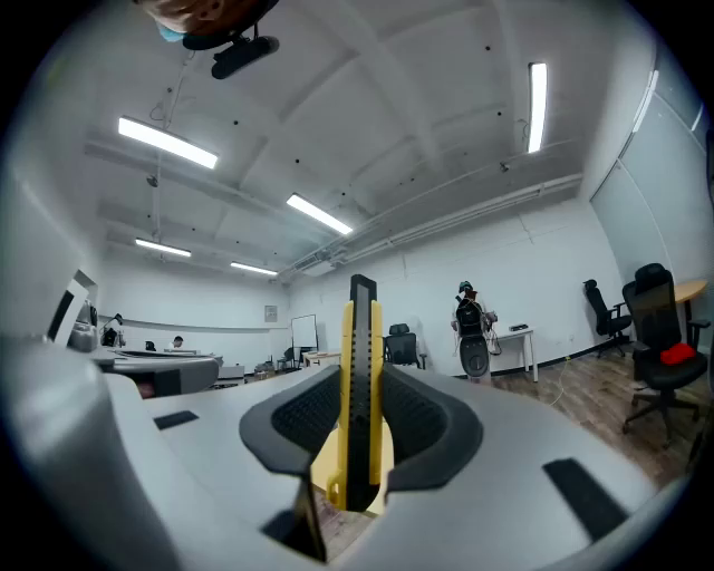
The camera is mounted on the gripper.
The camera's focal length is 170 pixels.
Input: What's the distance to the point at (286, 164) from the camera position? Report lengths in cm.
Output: 209
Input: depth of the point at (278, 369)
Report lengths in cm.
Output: 435
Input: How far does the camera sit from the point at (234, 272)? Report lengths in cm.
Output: 410
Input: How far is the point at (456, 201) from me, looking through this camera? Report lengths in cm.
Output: 278
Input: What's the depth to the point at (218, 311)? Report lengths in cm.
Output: 359
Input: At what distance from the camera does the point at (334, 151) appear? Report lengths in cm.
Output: 205
